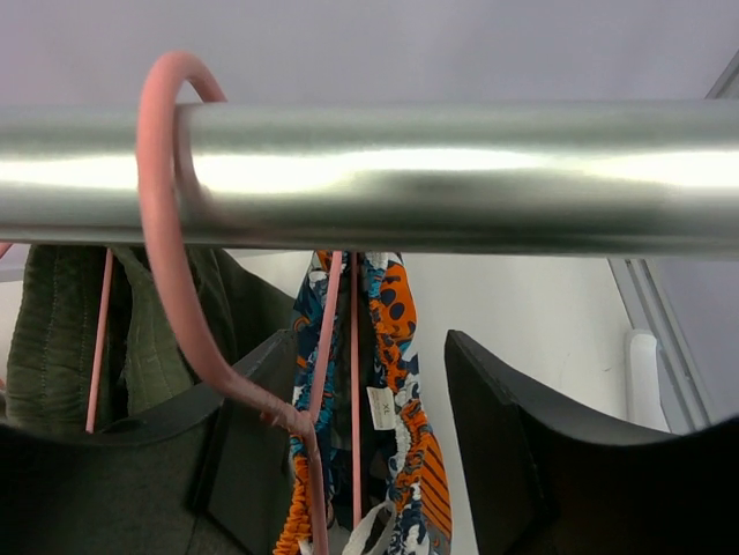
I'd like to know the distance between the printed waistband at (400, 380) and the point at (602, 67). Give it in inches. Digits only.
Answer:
15.6
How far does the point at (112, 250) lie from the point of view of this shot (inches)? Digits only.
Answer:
10.2
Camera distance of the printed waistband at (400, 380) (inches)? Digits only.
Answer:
9.8
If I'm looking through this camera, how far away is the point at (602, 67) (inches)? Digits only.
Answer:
17.6
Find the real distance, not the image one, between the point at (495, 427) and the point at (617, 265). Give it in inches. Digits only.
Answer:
24.8
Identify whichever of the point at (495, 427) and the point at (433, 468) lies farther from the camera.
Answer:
point at (433, 468)
